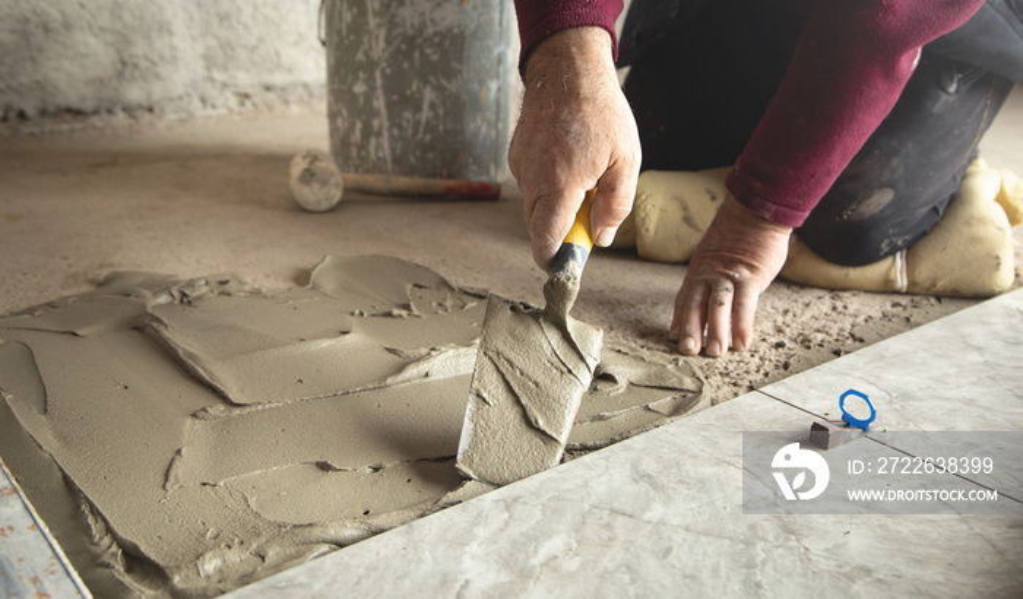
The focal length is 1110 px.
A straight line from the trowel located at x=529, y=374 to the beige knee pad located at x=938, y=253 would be 19.2 inches long.
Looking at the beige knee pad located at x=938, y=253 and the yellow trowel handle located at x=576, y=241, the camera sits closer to the yellow trowel handle.
